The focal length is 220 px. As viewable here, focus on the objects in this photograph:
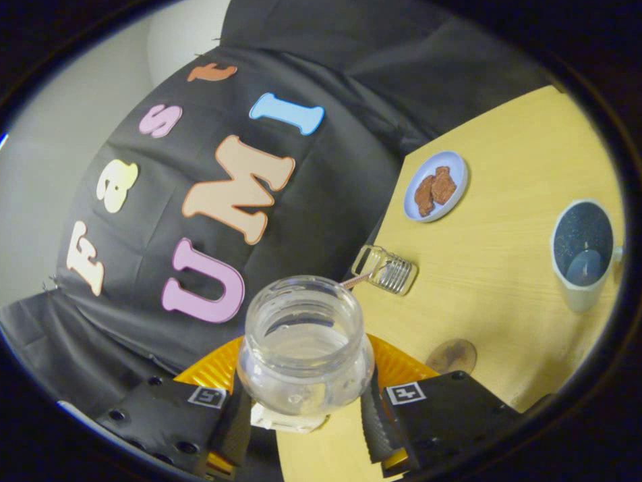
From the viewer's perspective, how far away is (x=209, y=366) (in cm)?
8.4

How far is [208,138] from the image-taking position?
647 mm

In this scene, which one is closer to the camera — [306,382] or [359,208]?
[306,382]

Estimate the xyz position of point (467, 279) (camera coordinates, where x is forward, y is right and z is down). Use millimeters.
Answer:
(254, 203, 57)

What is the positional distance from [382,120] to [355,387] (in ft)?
3.219

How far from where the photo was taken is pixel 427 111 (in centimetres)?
77.0

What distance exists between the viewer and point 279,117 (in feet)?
2.252

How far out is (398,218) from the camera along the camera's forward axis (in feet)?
1.700

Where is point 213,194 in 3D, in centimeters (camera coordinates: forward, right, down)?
(62.6, -33.6, -17.3)

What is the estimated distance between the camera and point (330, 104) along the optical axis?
0.720 metres

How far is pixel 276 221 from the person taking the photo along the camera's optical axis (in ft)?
2.184

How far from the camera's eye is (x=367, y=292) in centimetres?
46.8

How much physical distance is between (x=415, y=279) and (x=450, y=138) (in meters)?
0.418

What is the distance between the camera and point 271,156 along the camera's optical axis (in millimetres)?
669

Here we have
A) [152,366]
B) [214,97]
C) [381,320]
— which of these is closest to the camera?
[381,320]

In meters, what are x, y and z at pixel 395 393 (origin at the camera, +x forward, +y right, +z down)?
(0.062, 0.030, 0.067)

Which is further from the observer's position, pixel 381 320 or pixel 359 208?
pixel 359 208

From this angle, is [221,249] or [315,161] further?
[315,161]

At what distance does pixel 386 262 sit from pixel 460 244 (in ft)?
0.425

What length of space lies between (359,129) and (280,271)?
649mm

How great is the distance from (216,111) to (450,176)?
0.847 metres

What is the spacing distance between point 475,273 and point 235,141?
30.94 inches

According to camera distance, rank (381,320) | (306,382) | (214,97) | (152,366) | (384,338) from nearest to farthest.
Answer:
(306,382), (384,338), (381,320), (152,366), (214,97)
